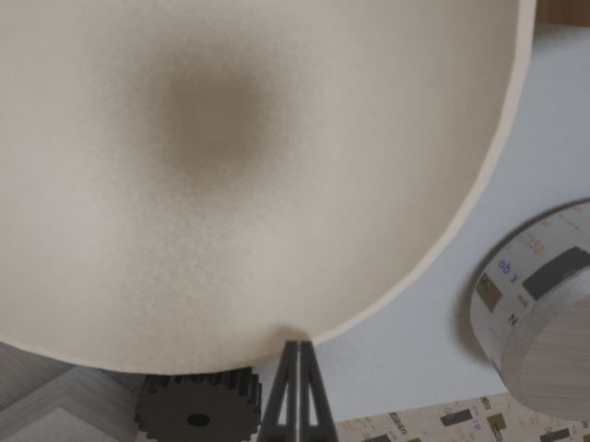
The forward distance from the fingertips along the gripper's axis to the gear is 0.025 m.
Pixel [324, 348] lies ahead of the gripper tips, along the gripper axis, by 0.044 m.
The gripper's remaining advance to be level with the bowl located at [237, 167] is 0.034 m.
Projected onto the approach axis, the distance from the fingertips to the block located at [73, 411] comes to 0.017 m.
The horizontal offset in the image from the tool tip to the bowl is 0.020 m left.
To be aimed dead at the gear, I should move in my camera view down.
